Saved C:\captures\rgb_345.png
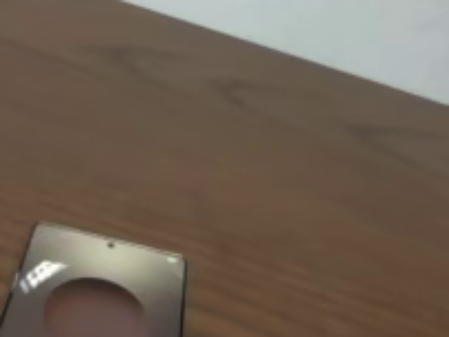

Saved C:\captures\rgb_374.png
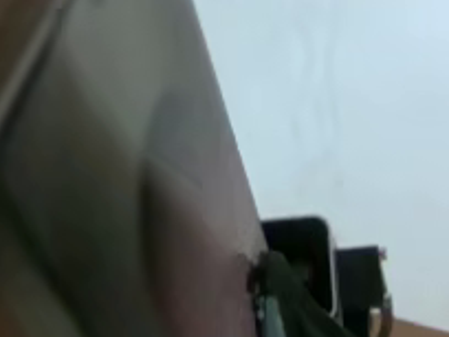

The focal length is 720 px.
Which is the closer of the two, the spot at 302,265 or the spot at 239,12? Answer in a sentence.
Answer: The closer one is the spot at 302,265.
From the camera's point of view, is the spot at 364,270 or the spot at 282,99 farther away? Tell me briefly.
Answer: The spot at 282,99.
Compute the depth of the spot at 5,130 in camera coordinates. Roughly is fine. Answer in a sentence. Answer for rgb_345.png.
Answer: I'd say 0.40 m.
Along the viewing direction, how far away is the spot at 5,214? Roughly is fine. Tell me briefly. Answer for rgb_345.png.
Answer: About 0.35 m.
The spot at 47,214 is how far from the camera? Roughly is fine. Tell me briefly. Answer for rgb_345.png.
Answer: Maybe 0.36 m.
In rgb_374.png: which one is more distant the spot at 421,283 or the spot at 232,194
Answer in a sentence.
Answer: It would be the spot at 421,283.
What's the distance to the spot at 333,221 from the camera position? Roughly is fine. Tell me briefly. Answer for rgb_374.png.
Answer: Somewhere near 0.85 m.
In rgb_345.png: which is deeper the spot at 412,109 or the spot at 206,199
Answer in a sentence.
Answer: The more distant is the spot at 412,109.
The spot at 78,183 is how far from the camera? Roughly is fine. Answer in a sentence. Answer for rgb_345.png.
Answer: Its depth is about 0.39 m.
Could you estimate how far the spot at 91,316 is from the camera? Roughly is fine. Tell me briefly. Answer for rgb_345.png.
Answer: Approximately 0.32 m.
